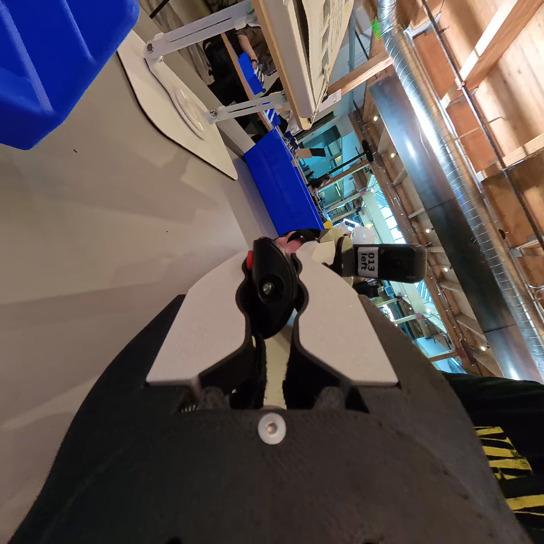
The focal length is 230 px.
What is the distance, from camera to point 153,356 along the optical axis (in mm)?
68

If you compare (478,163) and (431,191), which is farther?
(431,191)

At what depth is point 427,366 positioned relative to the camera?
6.6 centimetres

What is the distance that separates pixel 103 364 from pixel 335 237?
0.766 feet

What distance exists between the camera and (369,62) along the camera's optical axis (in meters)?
3.780

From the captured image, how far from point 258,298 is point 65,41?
126 millimetres

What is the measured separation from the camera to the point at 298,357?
2.78 inches

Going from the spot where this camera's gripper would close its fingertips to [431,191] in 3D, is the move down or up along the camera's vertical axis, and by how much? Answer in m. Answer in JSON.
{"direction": "up", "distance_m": 1.376}

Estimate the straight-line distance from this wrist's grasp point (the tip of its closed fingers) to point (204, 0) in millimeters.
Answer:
6949

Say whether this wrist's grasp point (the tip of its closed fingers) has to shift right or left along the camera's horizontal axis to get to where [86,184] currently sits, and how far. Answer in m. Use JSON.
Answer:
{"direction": "left", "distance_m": 0.126}

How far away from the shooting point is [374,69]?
3812 mm

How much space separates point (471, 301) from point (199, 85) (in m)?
4.975

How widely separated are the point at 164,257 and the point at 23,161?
9.4cm

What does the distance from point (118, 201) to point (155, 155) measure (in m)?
0.097

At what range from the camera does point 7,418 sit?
0.086 meters

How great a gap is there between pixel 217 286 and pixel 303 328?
4.1cm

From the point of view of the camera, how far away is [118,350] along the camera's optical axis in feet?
0.427

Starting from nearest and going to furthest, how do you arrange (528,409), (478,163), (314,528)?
1. (314,528)
2. (528,409)
3. (478,163)

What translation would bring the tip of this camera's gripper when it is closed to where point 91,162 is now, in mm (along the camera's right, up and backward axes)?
(-131, 69, -22)

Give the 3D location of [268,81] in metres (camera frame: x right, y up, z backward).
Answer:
(-0.070, 3.478, -4.159)

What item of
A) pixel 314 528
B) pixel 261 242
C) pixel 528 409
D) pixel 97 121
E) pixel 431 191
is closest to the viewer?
pixel 314 528

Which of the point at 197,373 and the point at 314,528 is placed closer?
the point at 314,528

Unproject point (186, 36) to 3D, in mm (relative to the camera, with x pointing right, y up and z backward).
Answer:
(-99, 274, -266)

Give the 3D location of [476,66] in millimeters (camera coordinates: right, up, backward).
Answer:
(2477, 2487, -2761)

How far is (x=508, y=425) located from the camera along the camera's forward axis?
305 mm

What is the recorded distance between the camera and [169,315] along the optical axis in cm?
8.3
